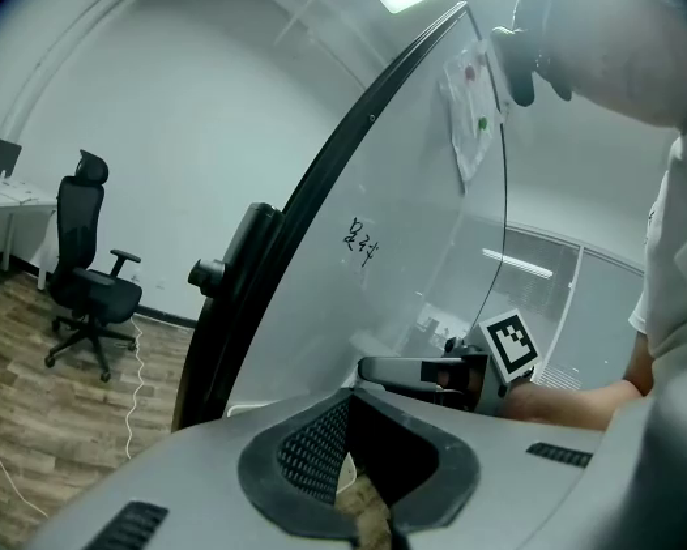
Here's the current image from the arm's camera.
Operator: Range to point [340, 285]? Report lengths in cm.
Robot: 18.8 cm
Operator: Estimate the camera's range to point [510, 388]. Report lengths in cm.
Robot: 13.5 cm
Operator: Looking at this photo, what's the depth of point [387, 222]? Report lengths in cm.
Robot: 20.3 cm
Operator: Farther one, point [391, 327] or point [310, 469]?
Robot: point [391, 327]
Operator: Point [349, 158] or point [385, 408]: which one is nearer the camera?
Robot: point [385, 408]
